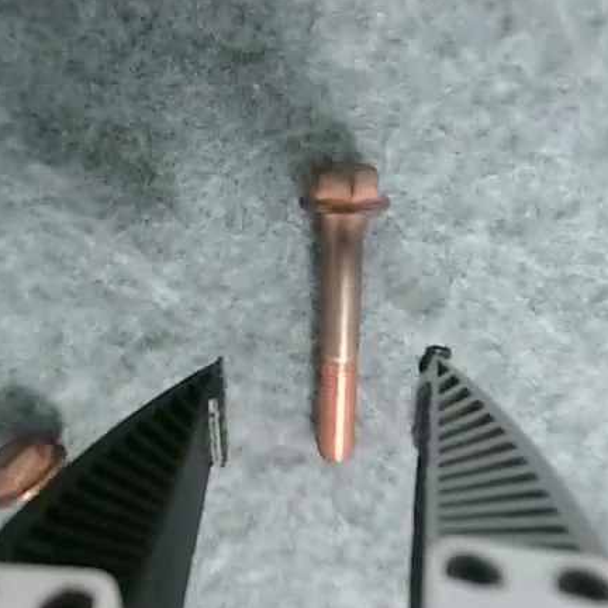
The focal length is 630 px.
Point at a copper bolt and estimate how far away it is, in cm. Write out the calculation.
Location: (337, 313)
Endpoints: (343, 167), (356, 417)
Apparent size = √((356 − 343)² + (417 − 167)²) = 250 px
Actual size ≈ 6.2 cm
Depth = focal length × actual size ÷ apparent size = 630 × 6.2 ÷ 250 = 15.6 cm
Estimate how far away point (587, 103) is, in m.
0.152
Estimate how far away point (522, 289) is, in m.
0.160
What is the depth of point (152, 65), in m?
0.143
